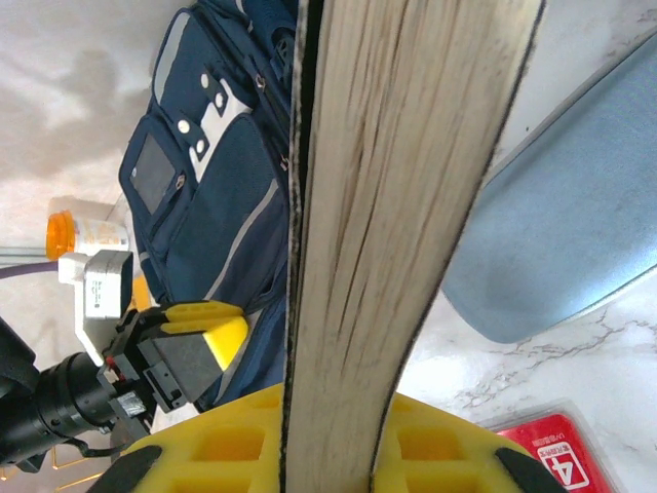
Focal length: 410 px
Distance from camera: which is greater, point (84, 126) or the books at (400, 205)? point (84, 126)
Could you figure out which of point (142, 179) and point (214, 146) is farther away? I'd go with point (142, 179).
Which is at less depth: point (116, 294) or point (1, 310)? Point (116, 294) is closest.
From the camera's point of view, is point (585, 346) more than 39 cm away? No.
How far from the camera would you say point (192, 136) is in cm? Somewhere near 43.1 cm.
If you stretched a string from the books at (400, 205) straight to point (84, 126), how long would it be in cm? 67.0 cm
